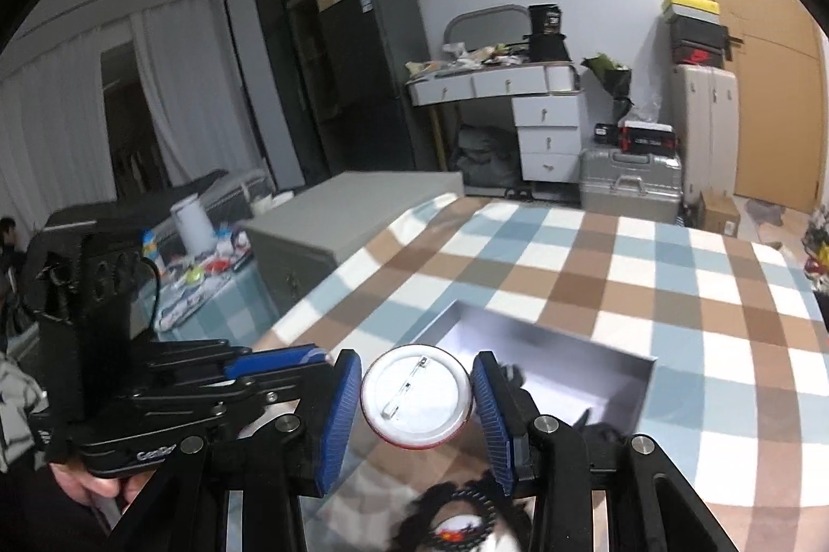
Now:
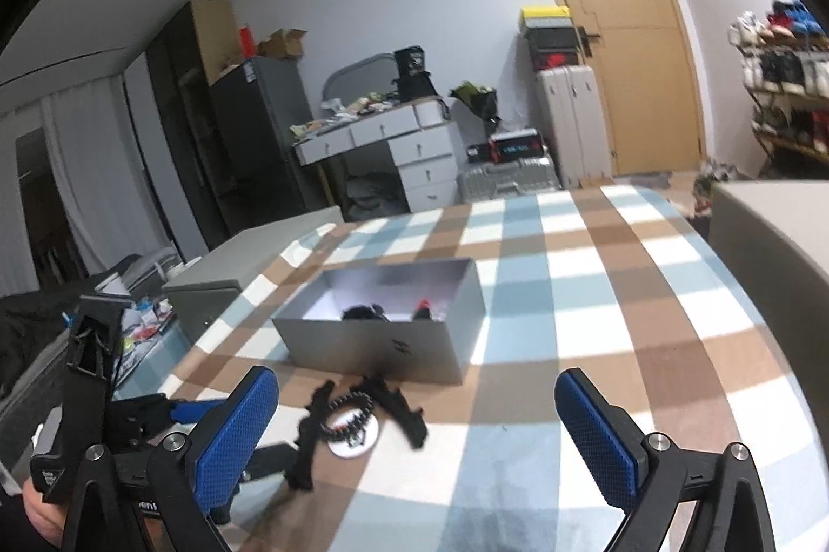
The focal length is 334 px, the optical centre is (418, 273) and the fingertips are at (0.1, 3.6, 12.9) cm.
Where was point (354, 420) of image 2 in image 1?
[468, 533]
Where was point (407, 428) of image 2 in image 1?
out of view
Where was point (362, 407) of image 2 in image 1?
[480, 514]
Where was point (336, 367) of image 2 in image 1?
[456, 438]
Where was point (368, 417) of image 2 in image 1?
[484, 533]
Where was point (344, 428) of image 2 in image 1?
[454, 540]
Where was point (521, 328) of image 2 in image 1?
[669, 443]
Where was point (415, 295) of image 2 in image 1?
[568, 371]
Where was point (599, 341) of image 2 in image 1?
[733, 489]
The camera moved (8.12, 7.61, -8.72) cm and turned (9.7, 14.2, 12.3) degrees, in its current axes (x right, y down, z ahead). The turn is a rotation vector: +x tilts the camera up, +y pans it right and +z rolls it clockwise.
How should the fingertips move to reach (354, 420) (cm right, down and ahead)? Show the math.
Same point in image 1: (468, 533)
Lens distortion: too large to triangulate
Depth ≈ 22.7 cm
Right of the camera ≈ -4.7 cm
Down from the camera ≈ 10.9 cm
Offset = (right, down, depth) - fingertips = (-4.7, 10.9, 22.7) - (0.1, 3.6, 12.9) = (-4.8, 7.3, 9.8) cm
Between the fingers? no
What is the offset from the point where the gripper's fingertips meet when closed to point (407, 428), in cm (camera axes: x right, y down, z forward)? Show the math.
Same point in image 1: out of view, so can't triangulate
Depth ≈ 21.9 cm
Right of the camera ≈ -0.7 cm
Down from the camera ≈ 11.0 cm
Offset = (right, down, depth) - fingertips = (-0.7, 11.0, 21.9) - (0.1, 3.6, 12.9) = (-0.8, 7.4, 9.0) cm
Between the fingers? no
